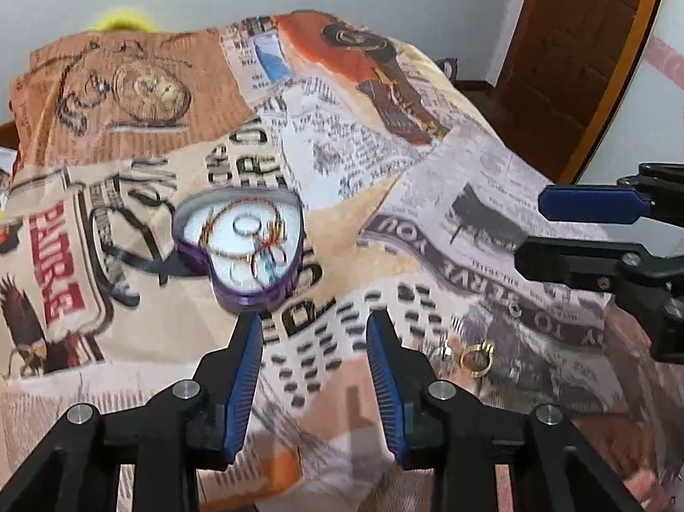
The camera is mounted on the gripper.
Question: Do you know how wide the purple heart-shaped box is?
Options: 0.178 m | 0.350 m | 0.091 m
Answer: 0.091 m

